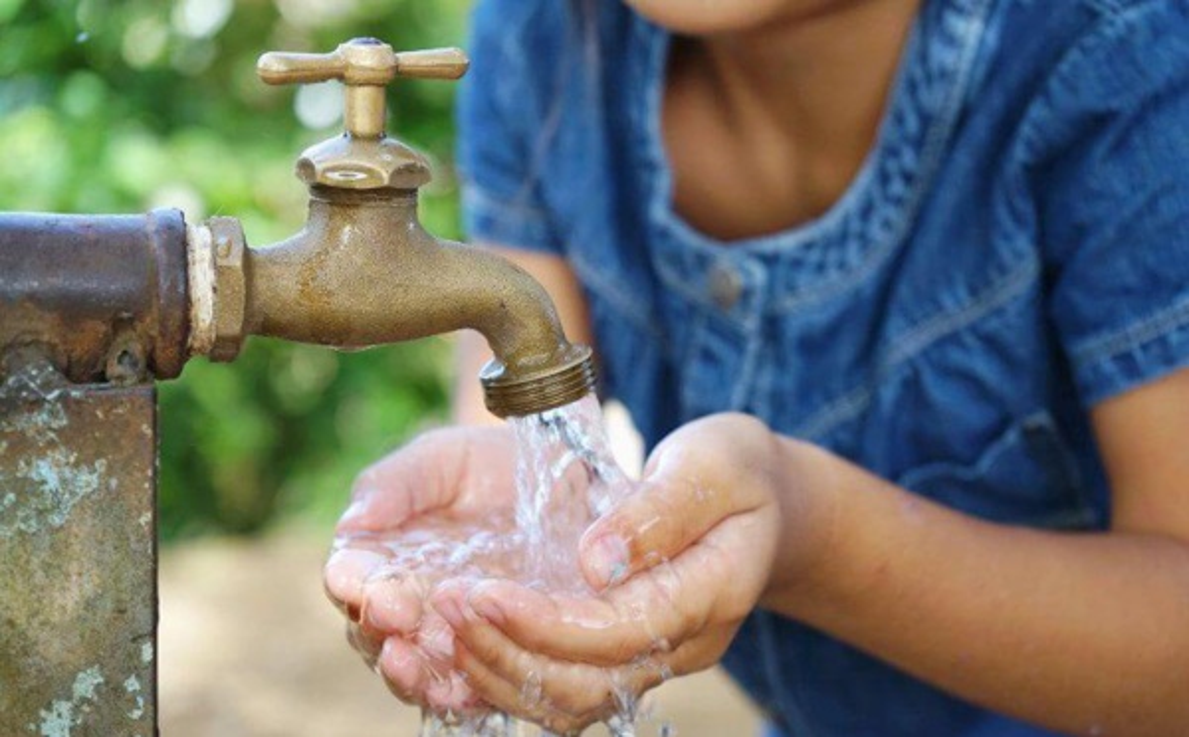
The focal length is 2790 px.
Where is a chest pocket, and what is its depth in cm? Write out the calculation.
Position in the image: (1013, 480)
Endpoints: (898, 478), (1082, 484)
Apparent span = sqrt((1082 - 898)^2 + (484 - 478)^2) = 184 px
Real span: about 5.8 cm
Distance from the camera = focal length * real span / apparent span = 2790 * 5.8 / 184 = 87.9 cm
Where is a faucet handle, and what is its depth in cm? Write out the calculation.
Position in the image: (361, 109)
Endpoints: (357, 38), (365, 189)
Apparent span = sqrt((365 - 357)^2 + (189 - 38)^2) = 151 px
Real span: about 3.6 cm
Distance from the camera = focal length * real span / apparent span = 2790 * 3.6 / 151 = 66.5 cm
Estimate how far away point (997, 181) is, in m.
0.831
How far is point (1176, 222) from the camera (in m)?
0.778
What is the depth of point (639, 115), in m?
0.918
